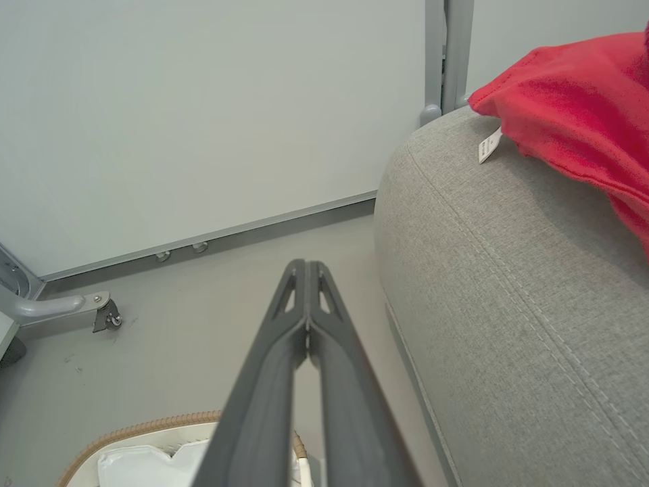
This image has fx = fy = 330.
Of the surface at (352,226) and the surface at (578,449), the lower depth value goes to the surface at (578,449).
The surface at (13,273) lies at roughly 27.0 inches from the camera.
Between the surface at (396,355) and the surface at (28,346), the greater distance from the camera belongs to the surface at (28,346).
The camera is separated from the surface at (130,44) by 18.8 inches.
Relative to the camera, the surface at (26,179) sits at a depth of 22.8 inches.
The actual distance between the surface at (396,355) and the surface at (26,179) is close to 29.6 inches.
